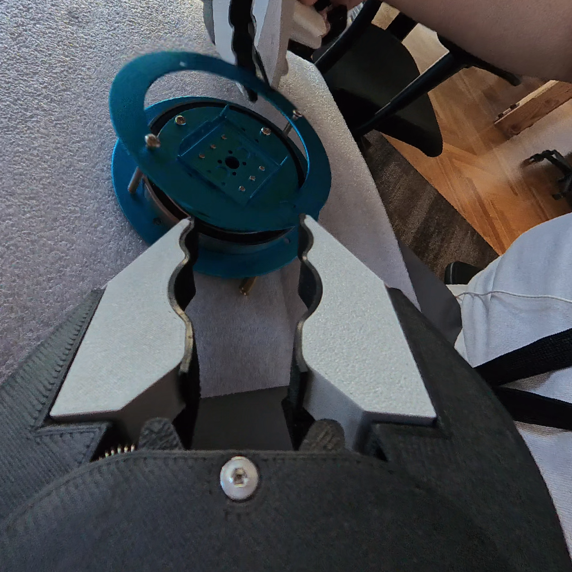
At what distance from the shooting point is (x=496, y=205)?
7.556 ft

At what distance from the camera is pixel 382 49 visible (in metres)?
1.067

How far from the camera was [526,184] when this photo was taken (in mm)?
2784

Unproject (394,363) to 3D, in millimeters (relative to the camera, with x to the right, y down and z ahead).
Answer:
(23, 16, 77)

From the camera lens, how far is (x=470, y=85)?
3089 millimetres

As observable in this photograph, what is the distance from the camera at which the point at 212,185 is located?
14.5 centimetres

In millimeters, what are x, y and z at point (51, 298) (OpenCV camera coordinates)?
(-95, 4, 123)

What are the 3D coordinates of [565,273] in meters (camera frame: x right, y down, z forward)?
(0.175, -0.011, 0.233)

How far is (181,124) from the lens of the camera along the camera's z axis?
15.8cm

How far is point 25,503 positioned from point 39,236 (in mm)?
116

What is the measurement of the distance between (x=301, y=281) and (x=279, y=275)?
0.079 meters

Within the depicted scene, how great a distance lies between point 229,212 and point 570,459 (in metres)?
0.202

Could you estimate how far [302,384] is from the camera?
0.251 feet

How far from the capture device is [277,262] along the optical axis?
17.0 cm

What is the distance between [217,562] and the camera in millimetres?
46
